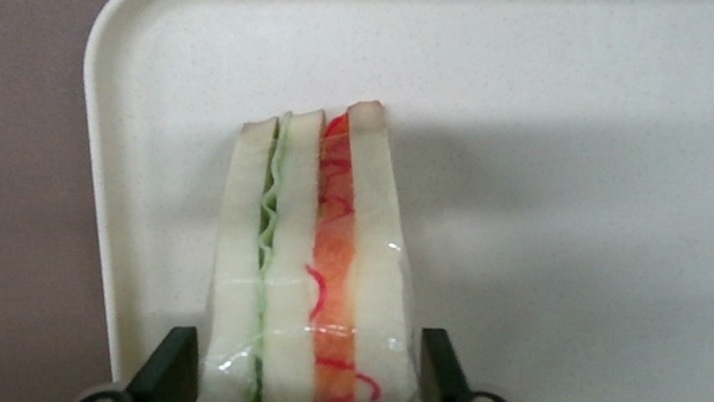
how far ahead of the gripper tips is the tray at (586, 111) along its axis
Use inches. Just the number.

0.8

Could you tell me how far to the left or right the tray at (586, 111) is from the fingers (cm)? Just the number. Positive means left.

-9.0

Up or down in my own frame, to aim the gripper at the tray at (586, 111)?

up

